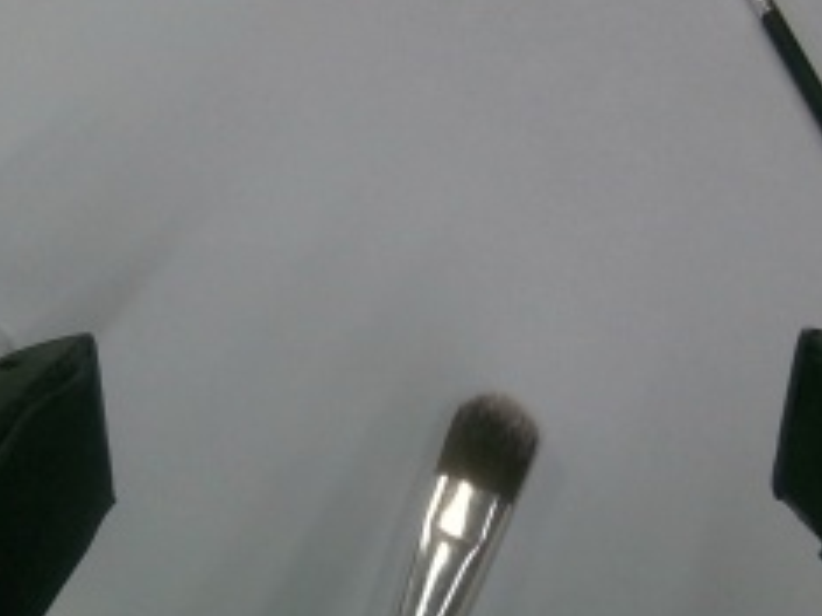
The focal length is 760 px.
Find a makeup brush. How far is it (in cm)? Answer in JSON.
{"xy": [487, 453], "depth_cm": 17.6}
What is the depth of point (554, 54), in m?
0.24
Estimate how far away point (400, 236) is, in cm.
21.1
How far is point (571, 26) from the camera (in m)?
0.25
